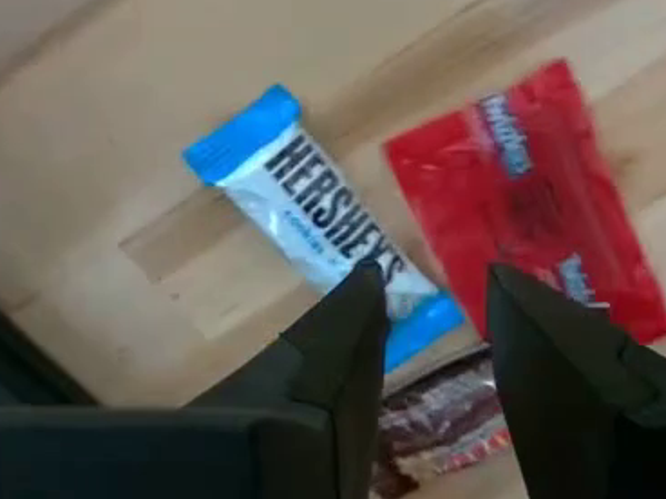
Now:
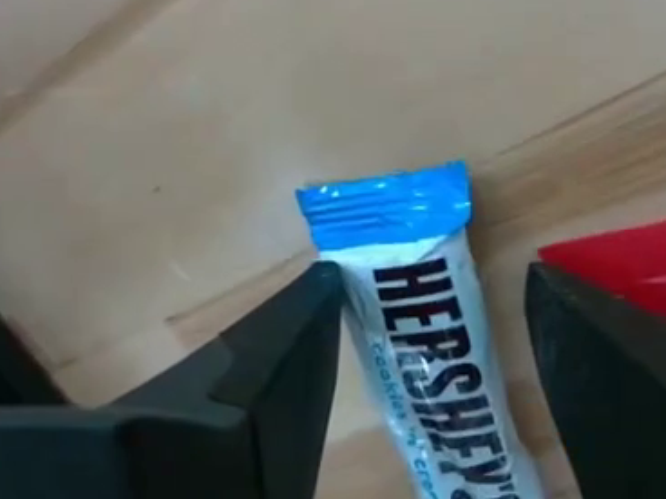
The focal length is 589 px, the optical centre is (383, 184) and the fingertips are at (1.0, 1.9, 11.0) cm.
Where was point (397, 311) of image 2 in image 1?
[291, 180]
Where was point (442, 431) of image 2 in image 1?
[346, 240]
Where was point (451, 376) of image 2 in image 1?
[337, 201]
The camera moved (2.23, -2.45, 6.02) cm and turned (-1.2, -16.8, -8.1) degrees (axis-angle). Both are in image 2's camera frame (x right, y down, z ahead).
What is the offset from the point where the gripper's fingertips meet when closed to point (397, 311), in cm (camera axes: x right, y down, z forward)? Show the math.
In image 1: (291, 180)
Lens distortion: small
Corrected for the turn = (291, 180) rotated by (1.2, 16.8, 8.1) degrees = (467, 167)
Disparity in y = 167 − 311 = -144 px
Pixels from centre = 167 − 184 = -17 px
Depth = (focal length × move down − pixels from centre × move ahead) ÷ disparity = (589 × (-2.45) − (-17) × 6.02) ÷ (-144) = (-1443.05 − (-102.34)) ÷ (-144) = -1340.71 ÷ (-144) = 9.3 cm
Right of the camera = (x − centre x) × depth ÷ focal length = (397 − 383) × 9.3 ÷ 589 = 0.2 cm
Down from the camera = (y − centre y) × depth ÷ focal length = (311 − 184) × 9.3 ÷ 589 = 2.0 cm
Offset = (right, down, depth) − fingertips = (0.2, 2.0, 9.3) − (1.0, 1.9, 11.0) = (-0.8, 0.1, -1.7) cm
If I closed now, would that point be between the fingertips? yes
